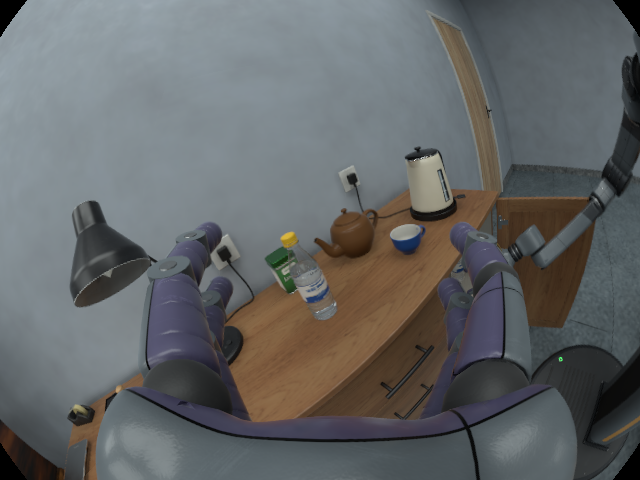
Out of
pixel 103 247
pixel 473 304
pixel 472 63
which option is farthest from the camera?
pixel 472 63

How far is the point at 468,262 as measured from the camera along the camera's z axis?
10.0 centimetres

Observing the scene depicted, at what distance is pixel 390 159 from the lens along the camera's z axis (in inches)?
38.72

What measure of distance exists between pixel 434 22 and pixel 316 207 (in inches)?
77.20

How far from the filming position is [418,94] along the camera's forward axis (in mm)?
1050

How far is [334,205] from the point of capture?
855mm

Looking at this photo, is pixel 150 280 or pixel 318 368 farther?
pixel 318 368

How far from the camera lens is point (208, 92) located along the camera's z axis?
1.777 ft

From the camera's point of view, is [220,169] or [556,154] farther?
[556,154]

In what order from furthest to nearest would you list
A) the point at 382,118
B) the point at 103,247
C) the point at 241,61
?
the point at 382,118
the point at 241,61
the point at 103,247

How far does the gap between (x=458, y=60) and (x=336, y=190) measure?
1939mm

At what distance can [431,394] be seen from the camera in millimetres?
75

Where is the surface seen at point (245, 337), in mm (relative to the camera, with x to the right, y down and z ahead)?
(-198, 260, 548)

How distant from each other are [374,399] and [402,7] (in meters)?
2.085

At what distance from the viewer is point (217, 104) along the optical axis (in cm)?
56.7

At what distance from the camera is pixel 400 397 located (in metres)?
0.525

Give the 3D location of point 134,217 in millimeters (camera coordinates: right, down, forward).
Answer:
(-527, -64, 497)

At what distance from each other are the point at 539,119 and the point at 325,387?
150.94 inches

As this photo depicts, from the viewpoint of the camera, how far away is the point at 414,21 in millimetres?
981

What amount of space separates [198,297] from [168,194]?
630 mm

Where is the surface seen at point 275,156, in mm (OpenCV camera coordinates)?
(-145, -272, 701)

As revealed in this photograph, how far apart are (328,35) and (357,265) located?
95.8cm
